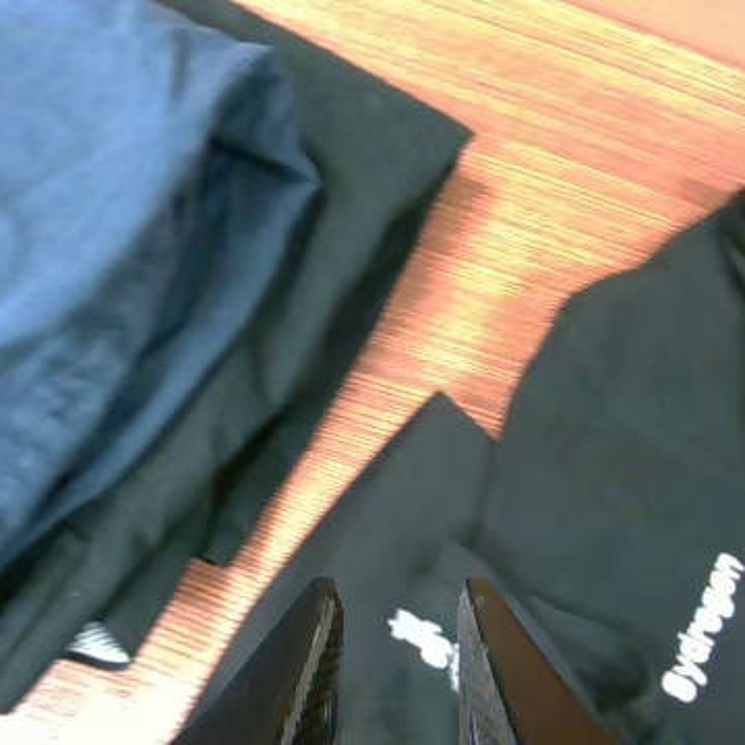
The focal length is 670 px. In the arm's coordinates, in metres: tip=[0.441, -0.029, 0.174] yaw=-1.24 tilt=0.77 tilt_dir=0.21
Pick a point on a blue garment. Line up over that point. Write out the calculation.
Blue garment: pixel (30, 183)
Going straight down, the gripper lands at: (350, 596)
Offset right in the picture ≈ -0.098 m
Offset up in the picture ≈ 0.110 m
Picture right, in the arm's axes = (cos(yaw), sin(yaw)) = (cos(-1.24), sin(-1.24)) = (0.325, -0.946)
Picture up, in the arm's axes = (-sin(yaw), cos(yaw)) = (0.946, 0.325)
Move = offset right * picture right + offset up * picture up = -0.098 * (0.325, -0.946) + 0.110 * (0.946, 0.325) = (0.072, 0.128) m
New position = tip + move = (0.441, -0.029) + (0.072, 0.128) = (0.513, 0.099) m
Distance to move = sqrt(0.072^2 + 0.128^2) = 0.147 m
Lined up before the move (within 0.02 m)? 0.147 >= 0.02, so no
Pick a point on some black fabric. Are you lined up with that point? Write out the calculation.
Black fabric: pixel (179, 516)
Going straight down, the gripper lands at: (350, 596)
Offset right in the picture ≈ -0.059 m
Offset up in the picture ≈ 0.025 m
Picture right, in the arm's axes = (cos(yaw), sin(yaw)) = (cos(-1.24), sin(-1.24)) = (0.325, -0.946)
Picture up, in the arm's axes = (-sin(yaw), cos(yaw)) = (0.946, 0.325)
Move = offset right * picture right + offset up * picture up = -0.059 * (0.325, -0.946) + 0.025 * (0.946, 0.325) = (0.004, 0.064) m
New position = tip + move = (0.441, -0.029) + (0.004, 0.064) = (0.445, 0.035) m
Distance to move = sqrt(0.004^2 + 0.064^2) = 0.064 m
Lined up (within 0.02 m)? 0.064 >= 0.02, so no
